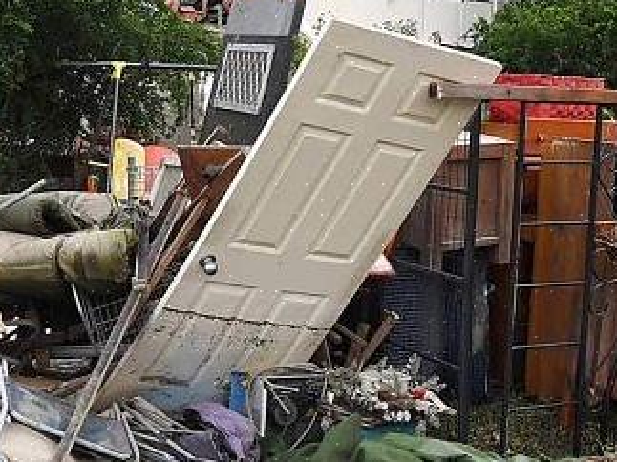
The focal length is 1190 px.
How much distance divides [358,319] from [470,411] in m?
0.79

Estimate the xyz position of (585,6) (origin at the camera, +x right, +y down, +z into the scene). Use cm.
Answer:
(456, -371, 1964)

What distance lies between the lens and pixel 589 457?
18.9 ft

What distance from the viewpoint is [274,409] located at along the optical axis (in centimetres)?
539

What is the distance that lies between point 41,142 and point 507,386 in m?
9.25

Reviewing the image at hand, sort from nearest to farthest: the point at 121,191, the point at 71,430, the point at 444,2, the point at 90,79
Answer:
the point at 71,430 → the point at 121,191 → the point at 90,79 → the point at 444,2

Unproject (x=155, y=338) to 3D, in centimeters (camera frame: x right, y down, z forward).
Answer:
(-64, 45, 495)

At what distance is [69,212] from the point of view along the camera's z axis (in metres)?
6.58

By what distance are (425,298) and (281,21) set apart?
200cm

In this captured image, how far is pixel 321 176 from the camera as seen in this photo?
16.5 feet

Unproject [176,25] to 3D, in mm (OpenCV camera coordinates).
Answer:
(-1646, -2561, 14642)

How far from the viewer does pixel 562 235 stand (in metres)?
6.26

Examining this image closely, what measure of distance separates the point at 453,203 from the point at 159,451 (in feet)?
7.15

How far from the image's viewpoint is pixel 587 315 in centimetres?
589

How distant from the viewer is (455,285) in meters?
6.04

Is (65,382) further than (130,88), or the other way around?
(130,88)

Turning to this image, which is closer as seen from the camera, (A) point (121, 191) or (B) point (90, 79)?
(A) point (121, 191)

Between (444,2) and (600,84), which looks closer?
(600,84)

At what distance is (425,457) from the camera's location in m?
4.78

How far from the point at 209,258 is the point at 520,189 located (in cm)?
172

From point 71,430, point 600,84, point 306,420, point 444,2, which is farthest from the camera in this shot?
point 444,2

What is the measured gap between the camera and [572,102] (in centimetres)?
551

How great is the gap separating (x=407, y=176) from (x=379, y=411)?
1074 millimetres
